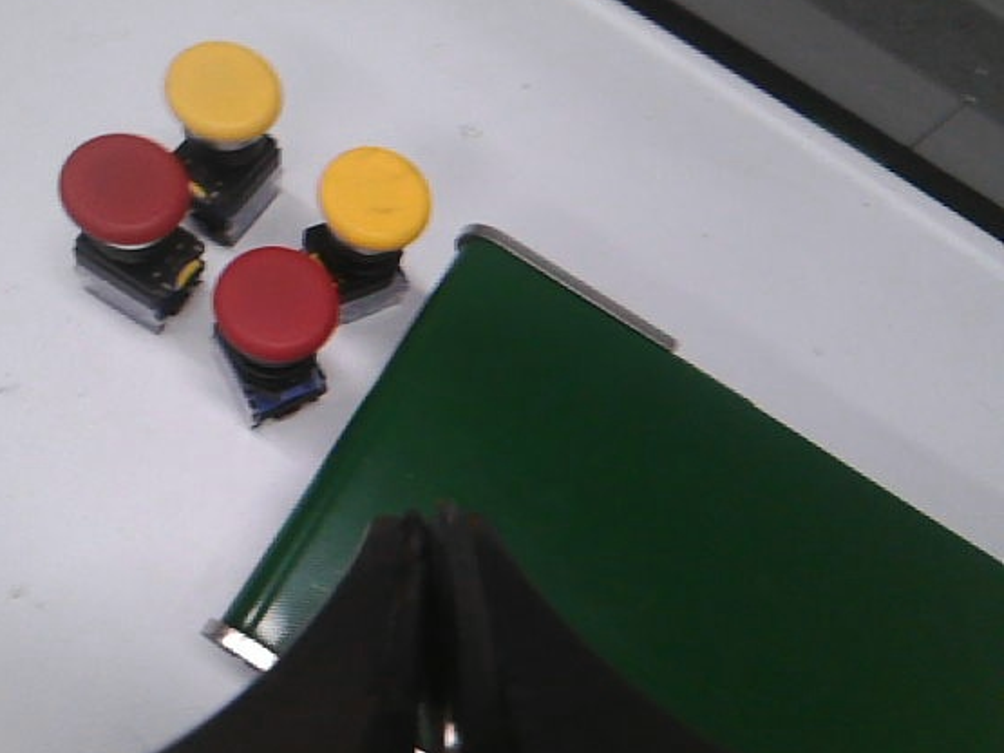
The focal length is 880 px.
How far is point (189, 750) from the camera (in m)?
0.065
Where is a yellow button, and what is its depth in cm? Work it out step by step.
Pixel: (221, 89)
Edges: (167, 91), (281, 91)
Size in the image = 281 − 167 = 114 px
Actual size ≈ 3.7 cm
Distance = focal length × actual size / size in the image = 880 × 3.7 / 114 = 28.6 cm
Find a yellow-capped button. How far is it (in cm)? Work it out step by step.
Pixel: (375, 194)
Edges: (321, 199), (429, 199)
Size in the image = 429 − 321 = 108 px
Actual size ≈ 3.6 cm
Distance = focal length × actual size / size in the image = 880 × 3.6 / 108 = 29.3 cm
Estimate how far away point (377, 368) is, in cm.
35.0
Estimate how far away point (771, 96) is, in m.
0.444
